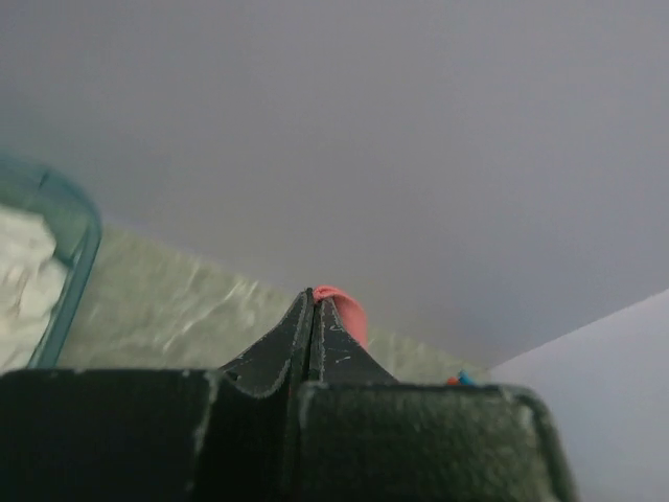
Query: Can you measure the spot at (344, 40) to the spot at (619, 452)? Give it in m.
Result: 0.880 metres
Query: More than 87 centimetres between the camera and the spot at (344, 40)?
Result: no
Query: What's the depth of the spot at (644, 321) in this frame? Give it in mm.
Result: 814 millimetres
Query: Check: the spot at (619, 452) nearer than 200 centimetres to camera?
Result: yes
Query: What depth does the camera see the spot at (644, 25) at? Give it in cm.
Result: 40.5 centimetres
